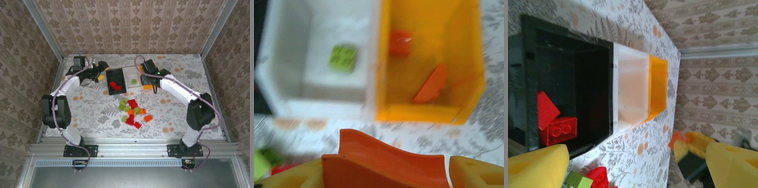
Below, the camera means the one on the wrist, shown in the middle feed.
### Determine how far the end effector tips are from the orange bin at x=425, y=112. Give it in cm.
approx. 13 cm

